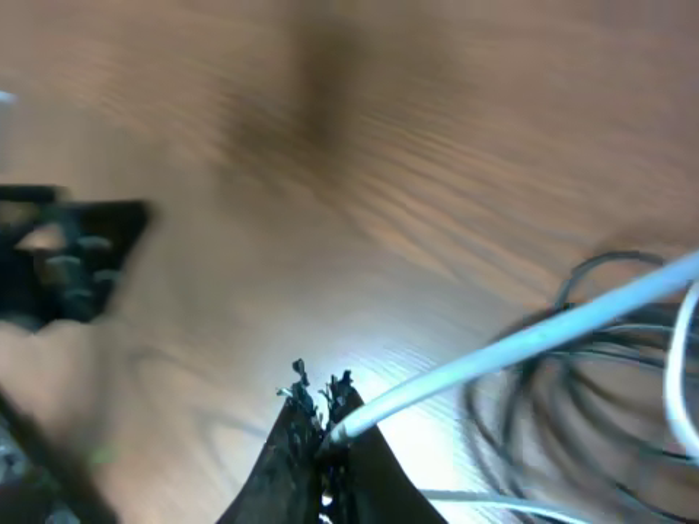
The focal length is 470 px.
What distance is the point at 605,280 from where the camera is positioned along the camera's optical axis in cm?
30.3

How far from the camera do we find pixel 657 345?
290 mm

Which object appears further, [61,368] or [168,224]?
[61,368]

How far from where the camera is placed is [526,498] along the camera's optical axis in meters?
0.315

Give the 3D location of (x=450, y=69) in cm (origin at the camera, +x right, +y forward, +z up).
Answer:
(7.3, 35.2, 14.1)

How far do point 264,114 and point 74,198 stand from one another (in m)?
0.279

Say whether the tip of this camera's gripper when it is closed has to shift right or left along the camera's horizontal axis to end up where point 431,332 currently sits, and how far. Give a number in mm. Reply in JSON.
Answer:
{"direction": "right", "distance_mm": 67}

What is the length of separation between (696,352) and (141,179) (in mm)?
484

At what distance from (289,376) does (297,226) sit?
12.7 centimetres

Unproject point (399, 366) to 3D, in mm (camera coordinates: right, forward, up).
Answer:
(37, 355, -77)

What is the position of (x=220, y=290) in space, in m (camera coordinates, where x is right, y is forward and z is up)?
(-0.121, 0.433, -0.026)

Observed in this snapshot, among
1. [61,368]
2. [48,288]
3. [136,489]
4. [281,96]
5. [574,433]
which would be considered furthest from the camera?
[61,368]

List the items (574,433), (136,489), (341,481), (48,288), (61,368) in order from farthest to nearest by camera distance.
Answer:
(61,368) → (136,489) → (574,433) → (48,288) → (341,481)

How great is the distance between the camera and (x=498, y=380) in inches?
12.84

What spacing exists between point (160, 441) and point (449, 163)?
37.4cm

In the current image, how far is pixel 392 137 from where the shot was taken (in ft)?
1.208

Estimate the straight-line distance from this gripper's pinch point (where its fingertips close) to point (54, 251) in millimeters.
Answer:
214

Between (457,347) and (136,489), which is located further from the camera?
(136,489)

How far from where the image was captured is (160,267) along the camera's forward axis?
0.467 meters

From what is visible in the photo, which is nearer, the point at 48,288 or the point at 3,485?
the point at 48,288

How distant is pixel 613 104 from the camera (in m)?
0.306

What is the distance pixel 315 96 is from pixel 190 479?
36.9 cm

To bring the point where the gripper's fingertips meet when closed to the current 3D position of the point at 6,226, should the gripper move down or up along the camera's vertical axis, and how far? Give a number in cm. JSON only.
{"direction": "up", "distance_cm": 5.6}

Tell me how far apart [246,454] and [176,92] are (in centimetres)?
36.1

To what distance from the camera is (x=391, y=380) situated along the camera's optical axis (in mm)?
358

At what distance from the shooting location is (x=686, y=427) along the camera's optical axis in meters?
0.283

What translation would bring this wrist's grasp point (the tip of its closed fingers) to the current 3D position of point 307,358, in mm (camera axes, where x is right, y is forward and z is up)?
(-26, 294, -45)
